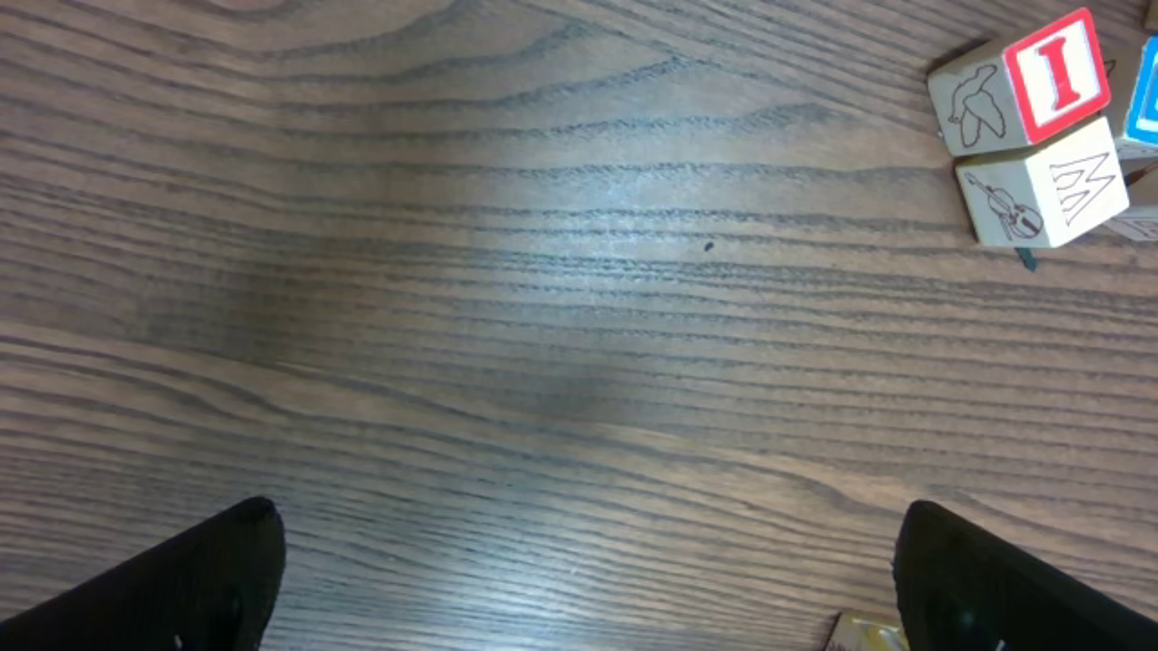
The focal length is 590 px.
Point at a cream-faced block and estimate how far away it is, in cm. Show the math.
Location: (1043, 190)
Opposite edges: (1032, 148), (1062, 243)
Span in the image = sqrt((1062 - 1032)**2 + (243 - 148)**2) = 100 px
True span ~ 3.2 cm
Depth = focal length * true span / span in the image = 590 * 3.2 / 100 = 18.9 cm
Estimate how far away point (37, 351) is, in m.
0.167
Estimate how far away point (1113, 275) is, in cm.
22.2
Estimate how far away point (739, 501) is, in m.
0.212
